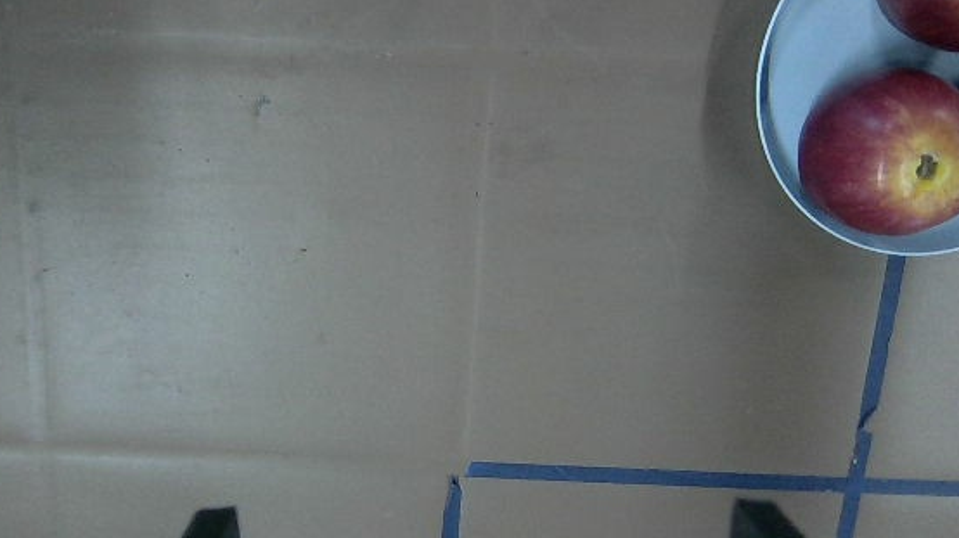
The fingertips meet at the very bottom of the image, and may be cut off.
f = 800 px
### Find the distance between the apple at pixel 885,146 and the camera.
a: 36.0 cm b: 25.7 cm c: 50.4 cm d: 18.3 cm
a: 36.0 cm

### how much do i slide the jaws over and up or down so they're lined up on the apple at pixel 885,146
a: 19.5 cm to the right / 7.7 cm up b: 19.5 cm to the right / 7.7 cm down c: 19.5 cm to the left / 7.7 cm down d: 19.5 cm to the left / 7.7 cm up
a: 19.5 cm to the right / 7.7 cm up

